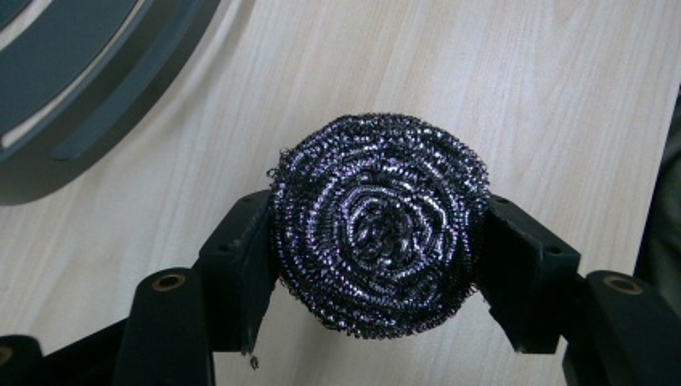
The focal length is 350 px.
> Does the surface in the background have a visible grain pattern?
Yes, it does.
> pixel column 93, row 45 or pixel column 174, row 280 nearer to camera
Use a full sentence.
Out of pixel column 93, row 45 and pixel column 174, row 280, closest to the camera is pixel column 174, row 280.
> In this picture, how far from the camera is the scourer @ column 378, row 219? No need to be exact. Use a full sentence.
The camera sees the scourer @ column 378, row 219 at a depth of 3 in.
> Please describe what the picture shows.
The picture shows a round, coiled metal scourer held between two black gripper jaws over a light wooden table, with part of a dark grey slotted object at the upper left.
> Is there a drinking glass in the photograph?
No, there is no drinking glass in view.
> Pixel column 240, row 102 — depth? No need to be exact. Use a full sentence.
In this image, the depth of pixel column 240, row 102 is roughly 6 in.
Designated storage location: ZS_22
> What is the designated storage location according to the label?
The designated storage location is ZS_22.
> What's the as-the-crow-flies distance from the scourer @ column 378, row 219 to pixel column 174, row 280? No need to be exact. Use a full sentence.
Measured in 3D, the distance from the scourer @ column 378, row 219 to pixel column 174, row 280 is 2 in.
